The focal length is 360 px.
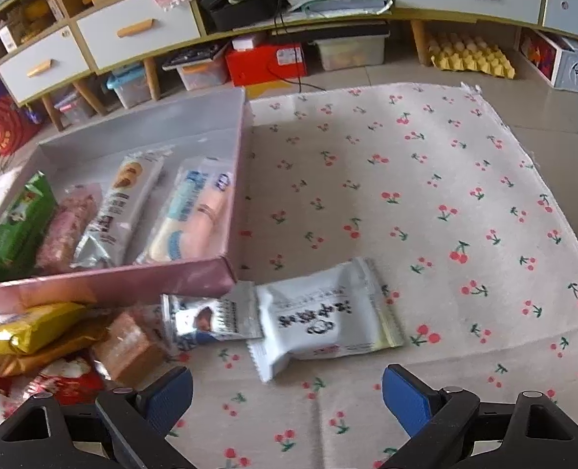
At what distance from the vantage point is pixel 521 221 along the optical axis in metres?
0.224

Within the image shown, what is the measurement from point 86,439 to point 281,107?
0.352m

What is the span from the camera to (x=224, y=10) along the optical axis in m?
0.859

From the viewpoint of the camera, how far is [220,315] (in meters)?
0.202

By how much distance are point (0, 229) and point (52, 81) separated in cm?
108.5

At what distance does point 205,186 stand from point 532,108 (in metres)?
1.028

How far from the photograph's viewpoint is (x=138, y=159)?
300 millimetres

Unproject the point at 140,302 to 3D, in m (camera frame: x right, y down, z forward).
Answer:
(-0.103, 0.044, 0.234)

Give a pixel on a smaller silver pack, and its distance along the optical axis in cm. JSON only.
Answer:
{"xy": [213, 320], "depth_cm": 20.2}

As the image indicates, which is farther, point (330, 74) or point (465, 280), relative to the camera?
point (330, 74)

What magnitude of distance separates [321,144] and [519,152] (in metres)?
0.177

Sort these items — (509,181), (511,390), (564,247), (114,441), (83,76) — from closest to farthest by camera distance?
1. (114,441)
2. (511,390)
3. (564,247)
4. (509,181)
5. (83,76)

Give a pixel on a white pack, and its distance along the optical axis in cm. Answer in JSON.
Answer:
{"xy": [326, 318], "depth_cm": 19.7}

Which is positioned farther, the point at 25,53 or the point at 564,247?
the point at 25,53

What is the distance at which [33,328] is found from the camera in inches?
7.07

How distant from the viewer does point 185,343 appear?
209mm

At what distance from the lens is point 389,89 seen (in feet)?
1.184

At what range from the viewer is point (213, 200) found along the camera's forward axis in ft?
0.880

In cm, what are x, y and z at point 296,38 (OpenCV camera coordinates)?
(2.0, -57.0, 94.8)
